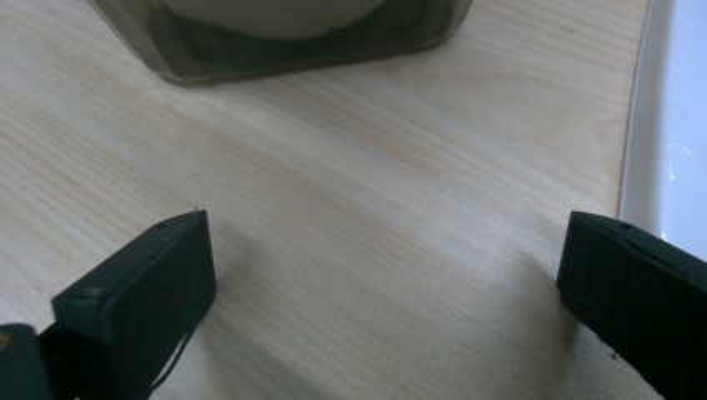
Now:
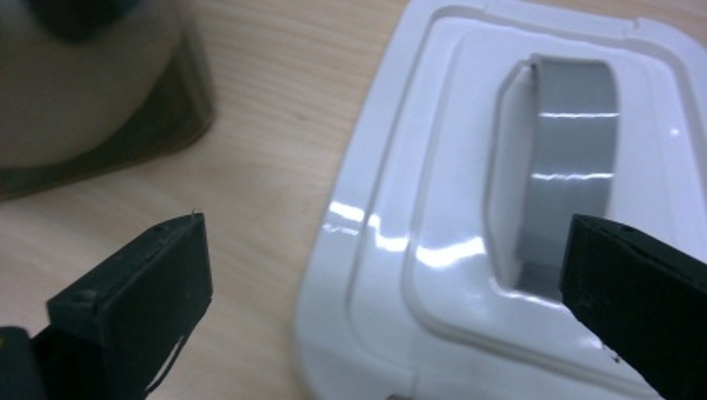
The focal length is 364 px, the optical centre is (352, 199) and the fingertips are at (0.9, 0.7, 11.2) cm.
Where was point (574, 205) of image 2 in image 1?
out of view
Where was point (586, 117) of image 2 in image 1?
out of view
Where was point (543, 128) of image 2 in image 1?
out of view
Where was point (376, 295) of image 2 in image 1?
out of view
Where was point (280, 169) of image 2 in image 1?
[555, 85]
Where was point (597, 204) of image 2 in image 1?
out of view
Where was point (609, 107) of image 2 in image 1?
out of view
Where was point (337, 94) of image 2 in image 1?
[607, 9]
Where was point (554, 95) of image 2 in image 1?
out of view
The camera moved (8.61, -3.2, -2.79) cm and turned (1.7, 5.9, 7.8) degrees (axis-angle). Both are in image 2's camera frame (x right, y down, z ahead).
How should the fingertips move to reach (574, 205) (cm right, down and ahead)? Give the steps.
Same point in image 1: out of view, so can't triangulate
Estimated depth ≈ 12.1 cm
Right of the camera = (x - centre x) × depth / focal length = (574 - 352) × 12.1 / 364 = 7.4 cm
Down from the camera = (y - centre y) × depth / focal length = (205 - 199) × 12.1 / 364 = 0.2 cm
Offset = (right, down, depth) - fingertips = (7.4, 0.2, 12.1) - (0.9, 0.7, 11.2) = (6.5, -0.5, 0.9) cm
Would closing now pinch that exact spot? no
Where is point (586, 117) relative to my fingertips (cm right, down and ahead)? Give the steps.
Same point in image 1: out of view, so can't triangulate
Estimated depth ≈ 12.6 cm
Right of the camera = (x - centre x) × depth / focal length = (586 - 352) × 12.6 / 364 = 8.1 cm
Down from the camera = (y - centre y) × depth / focal length = (117 - 199) × 12.6 / 364 = -2.8 cm
Offset = (right, down, depth) - fingertips = (8.1, -2.8, 12.6) - (0.9, 0.7, 11.2) = (7.2, -3.5, 1.4) cm
Would closing now pinch that exact spot? no
